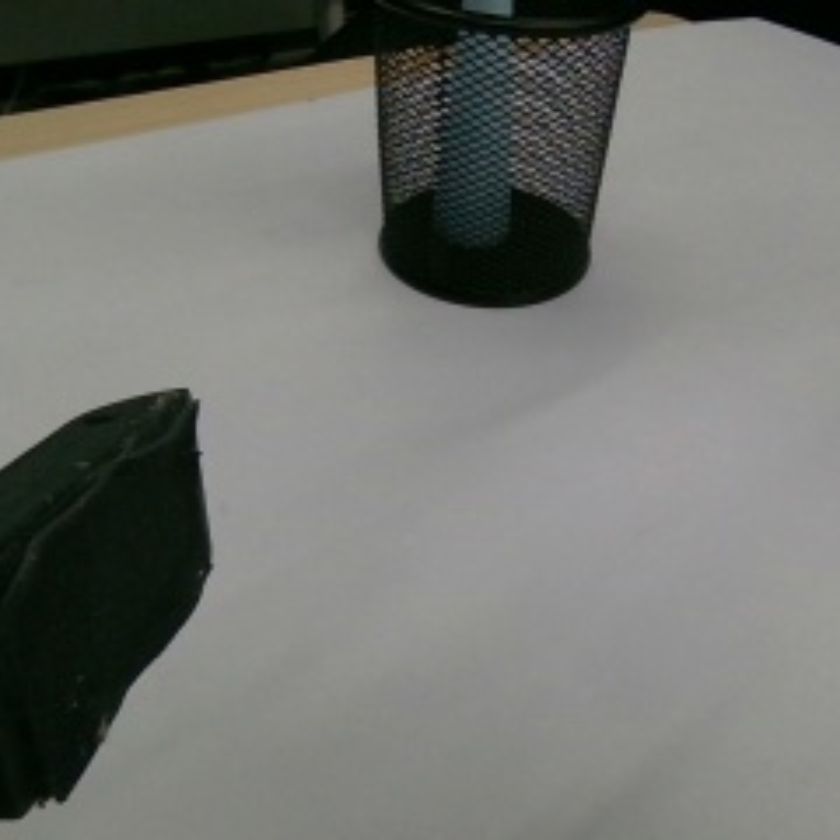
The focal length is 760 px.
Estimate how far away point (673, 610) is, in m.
0.189
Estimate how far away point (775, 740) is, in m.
0.167
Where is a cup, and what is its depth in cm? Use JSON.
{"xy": [484, 166], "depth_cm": 23.8}
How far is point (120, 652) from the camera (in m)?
0.075
